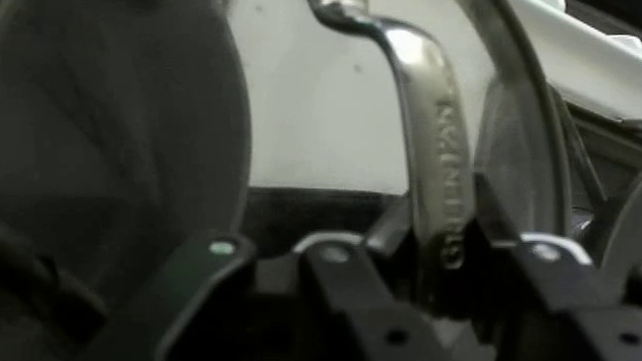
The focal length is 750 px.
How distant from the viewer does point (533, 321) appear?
11.2cm

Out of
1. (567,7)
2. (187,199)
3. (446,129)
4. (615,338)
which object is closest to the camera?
(615,338)

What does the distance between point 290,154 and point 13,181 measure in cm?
6.7

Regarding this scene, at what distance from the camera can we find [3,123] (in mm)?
161

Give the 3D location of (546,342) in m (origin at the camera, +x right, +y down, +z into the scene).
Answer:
(0.032, 0.023, 0.107)

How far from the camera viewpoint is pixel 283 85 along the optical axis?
19.2 centimetres

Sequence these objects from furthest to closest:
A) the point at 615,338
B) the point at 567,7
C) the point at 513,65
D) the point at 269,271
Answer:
the point at 567,7 > the point at 513,65 > the point at 269,271 > the point at 615,338

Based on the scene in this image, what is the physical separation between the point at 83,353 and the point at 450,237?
70 millimetres

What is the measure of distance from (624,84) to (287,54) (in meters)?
0.375

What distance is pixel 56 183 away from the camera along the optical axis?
0.169 meters

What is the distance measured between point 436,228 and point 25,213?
9.1 cm

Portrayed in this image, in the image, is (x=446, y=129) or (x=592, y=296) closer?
(x=592, y=296)

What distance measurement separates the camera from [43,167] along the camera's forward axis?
0.167 m

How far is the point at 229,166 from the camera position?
0.621 feet

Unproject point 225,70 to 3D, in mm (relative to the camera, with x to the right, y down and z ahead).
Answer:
(-24, -28, 187)

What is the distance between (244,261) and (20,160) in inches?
2.87

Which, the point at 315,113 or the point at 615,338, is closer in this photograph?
the point at 615,338

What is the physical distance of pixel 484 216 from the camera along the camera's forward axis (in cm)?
14.5

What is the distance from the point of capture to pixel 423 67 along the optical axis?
152 millimetres

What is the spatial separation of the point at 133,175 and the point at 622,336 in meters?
0.118

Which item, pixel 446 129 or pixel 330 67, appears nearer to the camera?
pixel 446 129

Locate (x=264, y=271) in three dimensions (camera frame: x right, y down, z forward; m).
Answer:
(-0.009, 0.014, 0.119)

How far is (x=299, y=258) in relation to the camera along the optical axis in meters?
0.122
